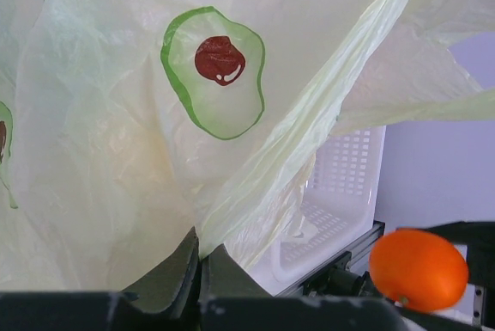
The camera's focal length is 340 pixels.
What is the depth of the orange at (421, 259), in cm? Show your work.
Real span ≈ 6.6 cm
Endpoints: (406, 306), (430, 234)
Span in pixels = √((430 - 406)² + (306 - 234)²) = 76 px
Depth = focal length · real span / span in pixels = 340 · 6.6 / 76 = 29.5 cm
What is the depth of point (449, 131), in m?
0.765
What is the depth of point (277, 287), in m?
0.580
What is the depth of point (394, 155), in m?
0.858
